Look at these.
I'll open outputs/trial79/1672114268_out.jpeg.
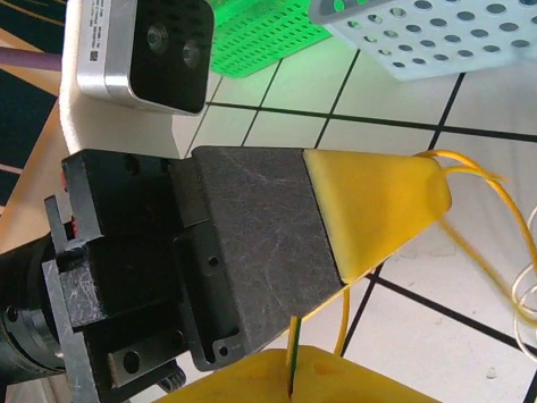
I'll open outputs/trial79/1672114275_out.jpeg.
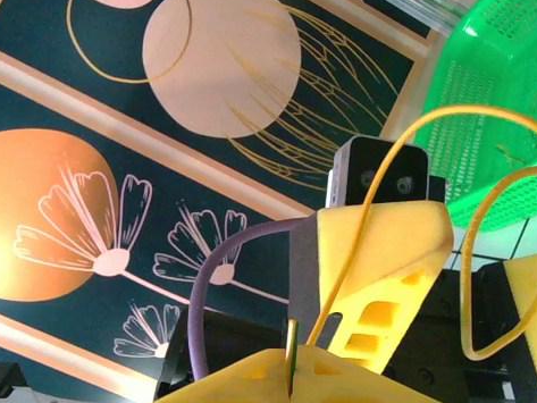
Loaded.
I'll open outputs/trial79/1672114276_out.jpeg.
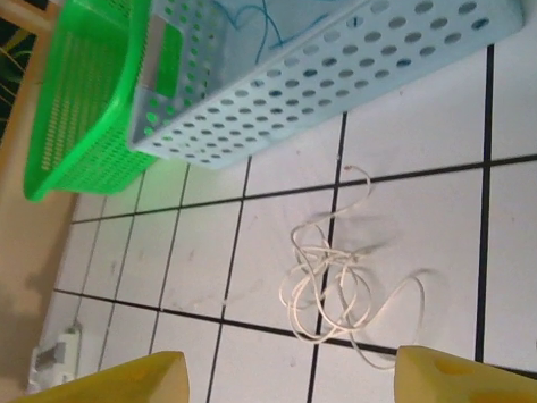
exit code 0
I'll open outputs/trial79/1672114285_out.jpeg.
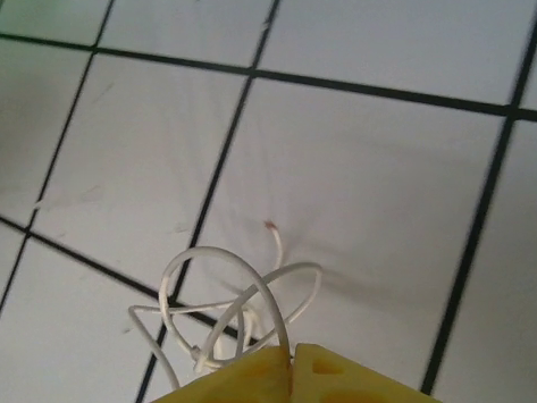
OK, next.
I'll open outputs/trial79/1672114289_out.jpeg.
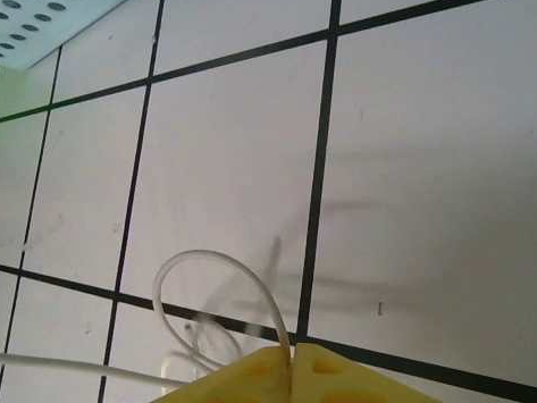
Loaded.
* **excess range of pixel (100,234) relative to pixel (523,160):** 10.9 cm
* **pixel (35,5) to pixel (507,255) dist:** 24.5 cm
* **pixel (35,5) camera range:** 23.2 cm
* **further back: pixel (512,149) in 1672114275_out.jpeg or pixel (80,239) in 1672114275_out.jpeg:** pixel (80,239) in 1672114275_out.jpeg
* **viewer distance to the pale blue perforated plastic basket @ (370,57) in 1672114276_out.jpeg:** 25.2 cm
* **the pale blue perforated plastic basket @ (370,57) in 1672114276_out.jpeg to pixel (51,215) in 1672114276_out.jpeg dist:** 63.5 cm
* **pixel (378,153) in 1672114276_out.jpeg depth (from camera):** 28.2 cm
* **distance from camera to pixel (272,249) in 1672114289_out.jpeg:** 14.9 cm
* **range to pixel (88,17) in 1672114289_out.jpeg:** 24.5 cm
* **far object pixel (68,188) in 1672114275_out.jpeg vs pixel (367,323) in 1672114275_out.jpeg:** pixel (68,188) in 1672114275_out.jpeg
